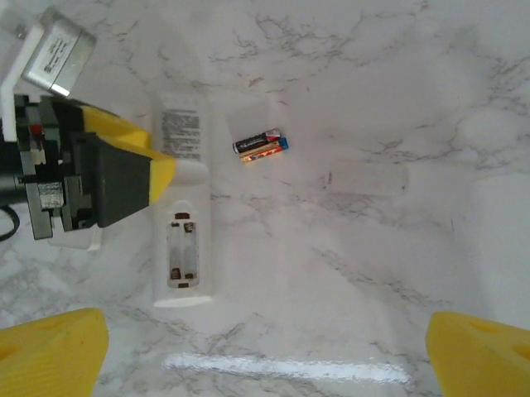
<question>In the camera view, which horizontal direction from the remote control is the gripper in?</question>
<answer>right</answer>
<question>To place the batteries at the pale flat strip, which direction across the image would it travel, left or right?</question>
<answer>right</answer>
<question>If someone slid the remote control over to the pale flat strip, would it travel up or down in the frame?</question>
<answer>up</answer>
